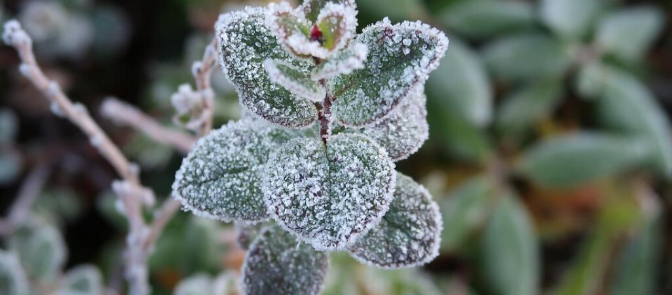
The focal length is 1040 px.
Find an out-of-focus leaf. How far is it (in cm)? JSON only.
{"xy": [580, 158], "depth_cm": 19.5}
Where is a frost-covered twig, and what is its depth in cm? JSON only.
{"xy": [145, 124], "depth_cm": 14.8}
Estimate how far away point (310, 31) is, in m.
0.102
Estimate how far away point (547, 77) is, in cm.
20.1
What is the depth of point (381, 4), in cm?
18.4
